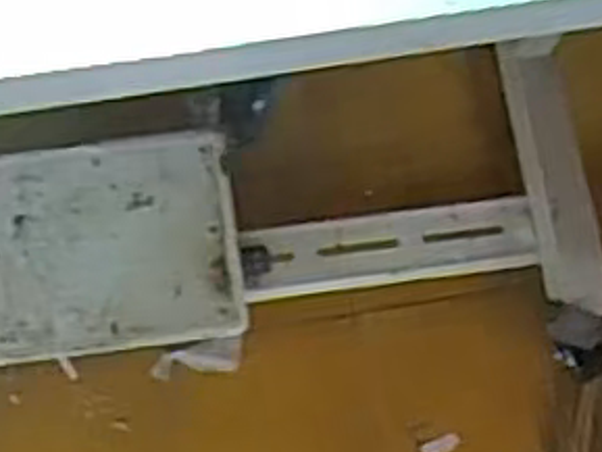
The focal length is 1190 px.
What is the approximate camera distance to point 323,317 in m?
1.24

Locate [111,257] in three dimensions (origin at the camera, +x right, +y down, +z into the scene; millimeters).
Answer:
(-188, 31, 1170)

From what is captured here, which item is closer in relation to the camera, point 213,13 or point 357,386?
point 213,13

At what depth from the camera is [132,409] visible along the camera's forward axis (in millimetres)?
1226

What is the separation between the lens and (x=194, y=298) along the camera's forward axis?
1.16 m

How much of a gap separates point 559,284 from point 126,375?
45.3 cm

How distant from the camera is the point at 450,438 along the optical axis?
1.22m

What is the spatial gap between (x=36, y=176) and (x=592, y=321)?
570 mm

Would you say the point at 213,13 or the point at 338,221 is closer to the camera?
the point at 213,13

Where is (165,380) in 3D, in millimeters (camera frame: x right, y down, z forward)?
(-142, 161, 1234)

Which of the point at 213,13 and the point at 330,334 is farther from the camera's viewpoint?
the point at 330,334

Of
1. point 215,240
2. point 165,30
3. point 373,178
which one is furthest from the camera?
point 373,178

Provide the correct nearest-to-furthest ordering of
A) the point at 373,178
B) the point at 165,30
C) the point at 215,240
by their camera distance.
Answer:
the point at 165,30, the point at 215,240, the point at 373,178

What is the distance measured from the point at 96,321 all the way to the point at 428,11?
670 millimetres

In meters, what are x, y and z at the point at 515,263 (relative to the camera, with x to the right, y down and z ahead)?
(0.221, 0.039, 1.231)

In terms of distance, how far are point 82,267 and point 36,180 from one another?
0.324ft

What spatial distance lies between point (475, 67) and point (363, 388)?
362mm

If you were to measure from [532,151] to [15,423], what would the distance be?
0.60 metres

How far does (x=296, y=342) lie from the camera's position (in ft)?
4.08

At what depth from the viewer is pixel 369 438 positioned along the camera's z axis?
1.24 metres

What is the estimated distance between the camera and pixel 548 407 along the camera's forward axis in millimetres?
1217

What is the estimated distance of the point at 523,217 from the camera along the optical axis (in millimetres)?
1240

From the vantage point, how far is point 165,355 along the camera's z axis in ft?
4.05
